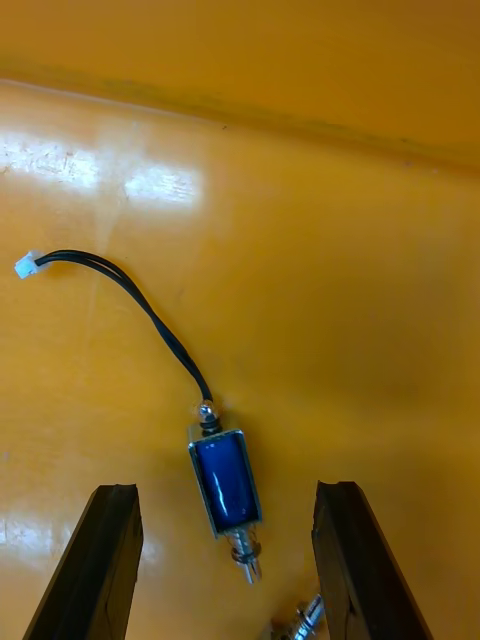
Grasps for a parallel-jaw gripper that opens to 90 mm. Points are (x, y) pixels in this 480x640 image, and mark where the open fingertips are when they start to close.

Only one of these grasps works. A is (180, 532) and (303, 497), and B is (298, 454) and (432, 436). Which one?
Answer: A

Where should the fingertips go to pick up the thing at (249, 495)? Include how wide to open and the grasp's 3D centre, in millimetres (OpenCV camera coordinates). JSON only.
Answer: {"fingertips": [[178, 513], [295, 477]], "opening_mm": 39, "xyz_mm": [2, 58, 123]}

